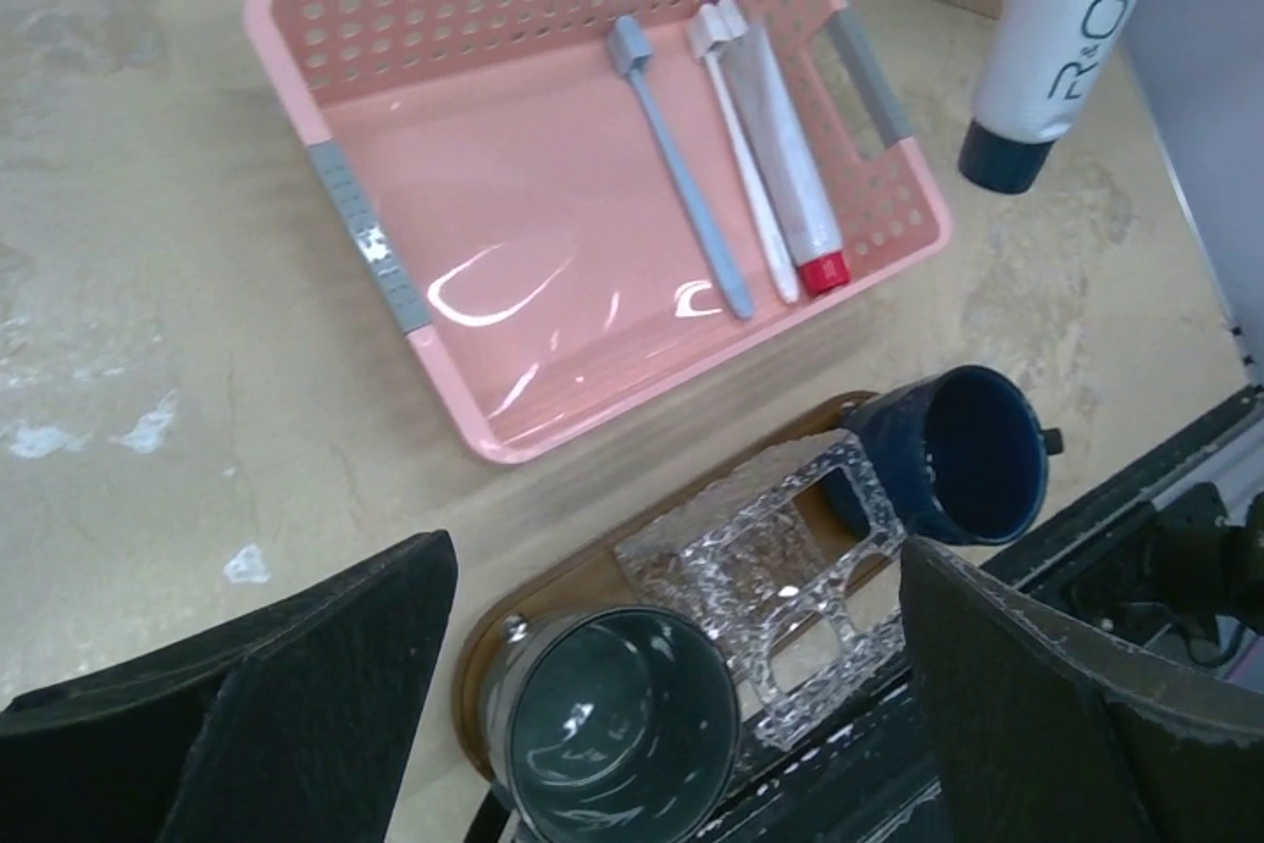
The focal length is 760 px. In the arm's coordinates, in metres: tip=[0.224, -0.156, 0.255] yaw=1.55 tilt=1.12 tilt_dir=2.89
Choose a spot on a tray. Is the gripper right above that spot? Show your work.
Tray: at (462, 106)
Spot straight below the gripper: (475, 577)
Offset right in the image: about -0.026 m
Offset up in the image: about 0.243 m
Image right, in the arm's axes = (cos(yaw), sin(yaw)) = (cos(1.55), sin(1.55)) = (0.021, 1.000)
Image up, in the arm's axes = (-sin(yaw), cos(yaw)) = (-1.000, 0.021)
Move = offset right * image right + offset up * image up = -0.026 * (0.021, 1.000) + 0.243 * (-1.000, 0.021) = (-0.244, -0.021) m
New position = tip + move = (0.224, -0.156) + (-0.244, -0.021) = (-0.020, -0.177) m
Distance to move = sqrt((-0.244)^2 + (-0.021)^2) = 0.245 m
Lined up (within 0.02 m)? 0.245 >= 0.02, so no
